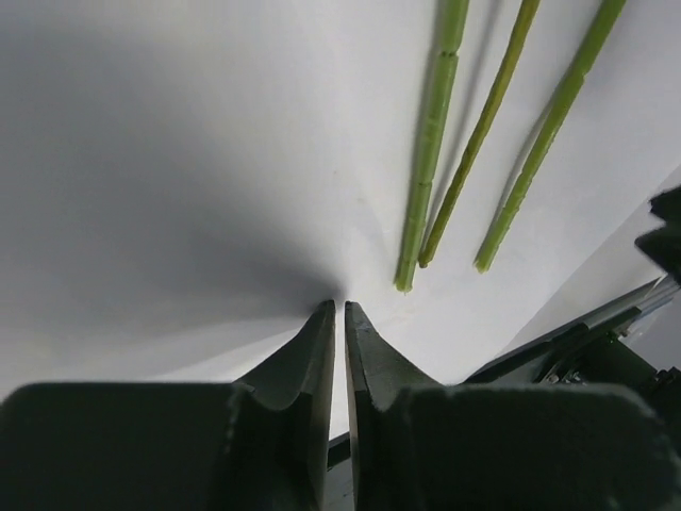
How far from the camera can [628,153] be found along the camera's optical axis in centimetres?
20.4

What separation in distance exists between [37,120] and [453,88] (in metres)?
0.094

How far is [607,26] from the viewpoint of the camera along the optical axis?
124 millimetres

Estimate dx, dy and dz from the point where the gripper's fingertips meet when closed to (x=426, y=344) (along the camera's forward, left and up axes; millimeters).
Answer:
(73, -46, -27)

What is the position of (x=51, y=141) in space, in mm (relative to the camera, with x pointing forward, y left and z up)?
(69, 49, 20)

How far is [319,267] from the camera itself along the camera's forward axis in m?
0.129

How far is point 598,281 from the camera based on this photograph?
1.116ft

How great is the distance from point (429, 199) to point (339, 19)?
0.064m

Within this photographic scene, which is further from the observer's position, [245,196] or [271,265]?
[271,265]

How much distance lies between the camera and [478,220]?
165 mm

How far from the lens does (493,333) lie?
277 mm

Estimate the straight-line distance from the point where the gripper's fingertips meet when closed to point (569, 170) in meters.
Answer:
0.120

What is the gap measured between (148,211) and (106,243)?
0.036ft

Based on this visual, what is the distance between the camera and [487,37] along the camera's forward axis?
10.2cm

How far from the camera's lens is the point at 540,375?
43.8 centimetres

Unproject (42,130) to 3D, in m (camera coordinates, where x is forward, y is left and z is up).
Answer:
(0.068, 0.049, 0.022)

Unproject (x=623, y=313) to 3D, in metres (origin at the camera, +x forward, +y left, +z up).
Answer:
(0.495, -0.336, -0.061)

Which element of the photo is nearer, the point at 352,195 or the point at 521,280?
the point at 352,195

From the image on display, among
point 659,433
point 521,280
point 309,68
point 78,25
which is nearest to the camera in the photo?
point 659,433

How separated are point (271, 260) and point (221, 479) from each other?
0.276ft

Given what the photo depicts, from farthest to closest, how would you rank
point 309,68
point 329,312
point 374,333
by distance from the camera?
point 329,312 > point 374,333 > point 309,68

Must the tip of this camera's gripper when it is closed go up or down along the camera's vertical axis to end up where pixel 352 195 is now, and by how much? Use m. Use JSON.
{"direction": "up", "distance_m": 0.036}

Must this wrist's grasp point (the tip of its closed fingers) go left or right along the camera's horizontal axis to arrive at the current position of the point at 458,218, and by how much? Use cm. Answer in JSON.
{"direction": "right", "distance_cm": 4.4}

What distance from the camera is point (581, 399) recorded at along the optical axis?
1.27 inches

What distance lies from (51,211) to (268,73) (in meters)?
0.048

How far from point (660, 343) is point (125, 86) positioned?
869mm

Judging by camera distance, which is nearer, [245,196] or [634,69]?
[245,196]
